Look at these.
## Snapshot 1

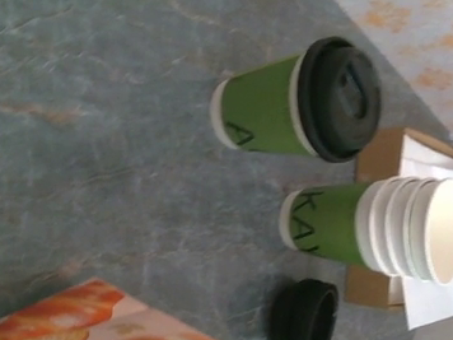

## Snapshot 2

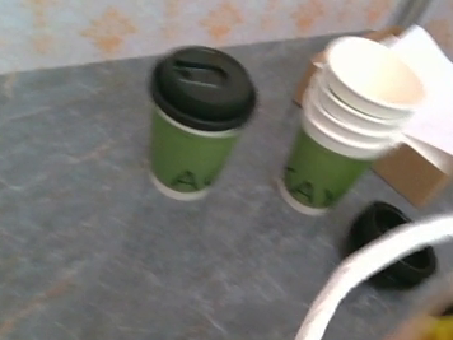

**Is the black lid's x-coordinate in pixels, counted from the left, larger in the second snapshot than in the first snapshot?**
no

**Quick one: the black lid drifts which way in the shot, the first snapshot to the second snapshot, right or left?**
left

